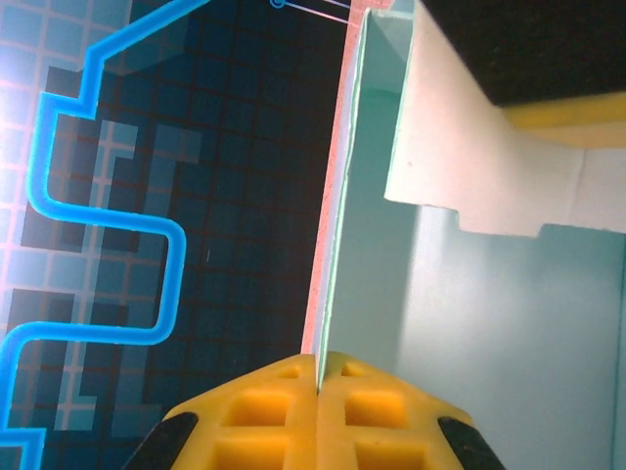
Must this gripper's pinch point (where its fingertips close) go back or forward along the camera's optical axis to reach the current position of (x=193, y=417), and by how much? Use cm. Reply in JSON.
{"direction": "back", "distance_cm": 3.1}

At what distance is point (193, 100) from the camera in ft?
1.313

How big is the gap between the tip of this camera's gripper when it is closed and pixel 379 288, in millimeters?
28

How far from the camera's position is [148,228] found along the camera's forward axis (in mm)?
390

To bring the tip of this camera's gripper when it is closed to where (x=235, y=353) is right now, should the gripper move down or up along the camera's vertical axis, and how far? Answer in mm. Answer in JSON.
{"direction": "down", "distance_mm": 97}

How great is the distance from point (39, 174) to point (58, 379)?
0.199m

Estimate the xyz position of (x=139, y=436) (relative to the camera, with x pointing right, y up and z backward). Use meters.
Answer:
(-0.180, -0.209, -0.390)

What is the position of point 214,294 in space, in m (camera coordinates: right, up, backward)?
(-0.106, -0.064, -0.410)

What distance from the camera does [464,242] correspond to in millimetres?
105

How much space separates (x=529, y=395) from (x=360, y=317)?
5.4 centimetres

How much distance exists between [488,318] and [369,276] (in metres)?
0.036

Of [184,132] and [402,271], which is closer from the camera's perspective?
[402,271]

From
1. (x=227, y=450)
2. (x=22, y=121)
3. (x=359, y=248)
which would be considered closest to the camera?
(x=227, y=450)

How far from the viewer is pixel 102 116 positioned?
0.375 metres

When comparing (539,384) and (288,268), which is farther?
(288,268)

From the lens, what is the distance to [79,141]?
1.215ft

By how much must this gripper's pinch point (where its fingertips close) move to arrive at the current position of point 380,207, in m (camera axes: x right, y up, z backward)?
(0.017, 0.042, -0.009)

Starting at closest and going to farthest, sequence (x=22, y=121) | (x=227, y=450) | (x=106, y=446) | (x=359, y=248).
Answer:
(x=227, y=450) → (x=359, y=248) → (x=22, y=121) → (x=106, y=446)

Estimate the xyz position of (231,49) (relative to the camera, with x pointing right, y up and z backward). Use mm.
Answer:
(-88, 200, -410)

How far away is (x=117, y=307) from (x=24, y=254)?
3.86 inches

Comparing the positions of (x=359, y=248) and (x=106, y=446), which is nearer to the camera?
(x=359, y=248)

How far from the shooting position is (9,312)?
35.6 centimetres

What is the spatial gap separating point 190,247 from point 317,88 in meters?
0.228

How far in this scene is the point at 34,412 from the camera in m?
0.363

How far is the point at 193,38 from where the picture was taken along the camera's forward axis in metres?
0.399

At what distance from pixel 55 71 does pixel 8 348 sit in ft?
0.875

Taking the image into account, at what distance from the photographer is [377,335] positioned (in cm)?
10.5
